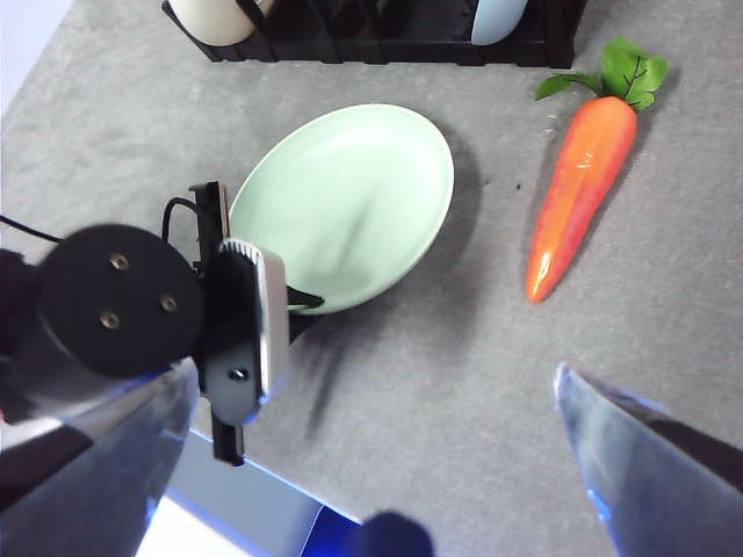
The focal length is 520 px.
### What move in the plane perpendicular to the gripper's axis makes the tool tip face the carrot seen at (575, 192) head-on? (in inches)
4.9 inches to the right; 0.1 inches up

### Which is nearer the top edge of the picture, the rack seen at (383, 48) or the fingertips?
the rack seen at (383, 48)

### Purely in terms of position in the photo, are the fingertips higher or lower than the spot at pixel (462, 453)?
higher

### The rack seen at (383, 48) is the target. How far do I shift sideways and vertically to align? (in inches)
0.1 inches to the right; 3.7 inches up

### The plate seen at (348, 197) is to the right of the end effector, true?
no

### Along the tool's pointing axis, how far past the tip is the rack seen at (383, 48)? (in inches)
15.5 inches

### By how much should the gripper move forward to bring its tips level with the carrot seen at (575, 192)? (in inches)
8.4 inches

